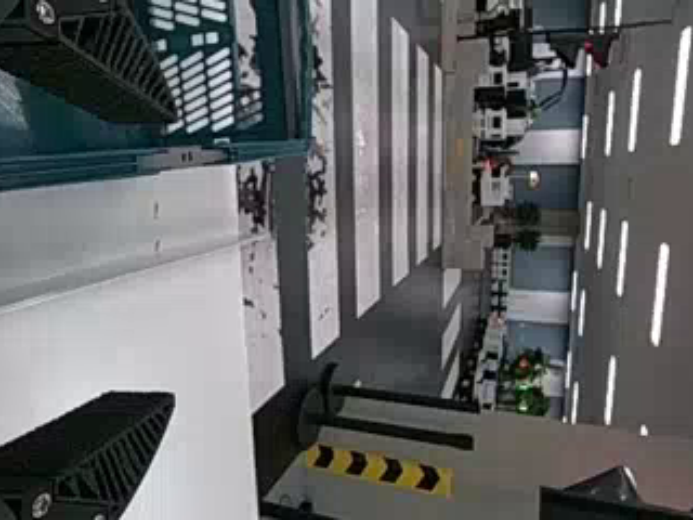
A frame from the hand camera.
**Question:** In this photo, does the spot at (x=375, y=120) lie less than 800 cm from the point the shot was taken from? Answer yes or no.
**Answer:** yes

**Question:** How far back from the spot at (x=289, y=460) is the spot at (x=548, y=339) along the optical axis? Measure in cm.
**Answer:** 1136

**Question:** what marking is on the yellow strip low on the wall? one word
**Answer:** Chevrons

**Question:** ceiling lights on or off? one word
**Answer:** On

**Question:** Which has the larger distance to the camera, the crate at (x=128, y=157) or the spot at (x=665, y=282)?
**Answer:** spot at (x=665, y=282)

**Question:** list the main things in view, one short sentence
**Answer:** A teal slotted crate, a white surface, black gripper fingers, a dark floor with white bars, some plants, and a ceiling with long lights.

